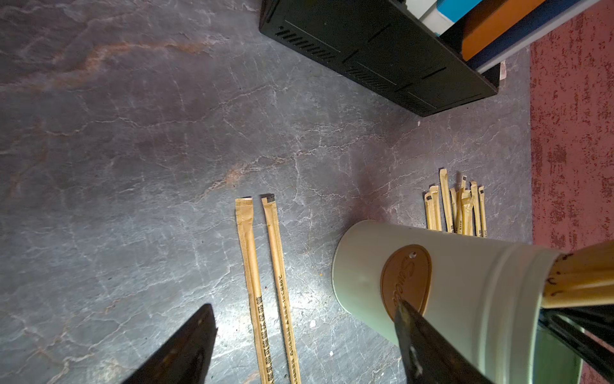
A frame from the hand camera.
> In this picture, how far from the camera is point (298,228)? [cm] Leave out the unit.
21.6
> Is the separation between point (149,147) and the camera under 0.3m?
Yes.
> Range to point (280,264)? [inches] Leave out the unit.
7.9
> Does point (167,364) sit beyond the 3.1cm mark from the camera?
Yes.
